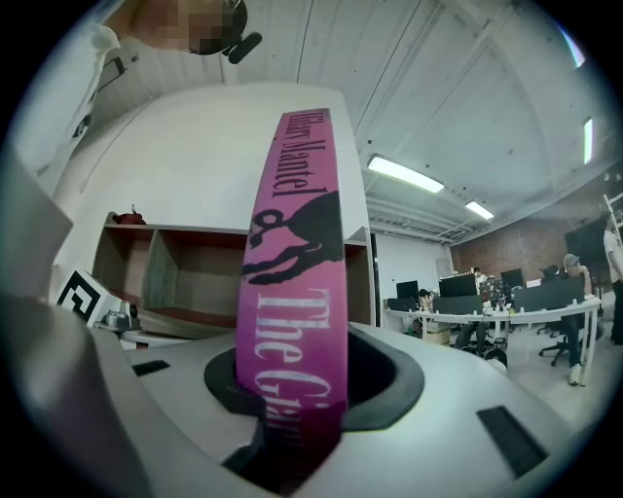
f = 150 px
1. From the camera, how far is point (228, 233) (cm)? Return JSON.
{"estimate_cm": 30.6}
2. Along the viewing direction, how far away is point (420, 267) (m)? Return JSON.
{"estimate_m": 3.589}
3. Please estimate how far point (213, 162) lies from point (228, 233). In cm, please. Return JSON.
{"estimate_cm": 44.3}
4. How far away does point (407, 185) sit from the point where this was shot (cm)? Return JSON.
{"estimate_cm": 220.2}
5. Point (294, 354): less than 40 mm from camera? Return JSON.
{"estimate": false}
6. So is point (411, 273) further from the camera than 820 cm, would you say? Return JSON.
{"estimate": false}
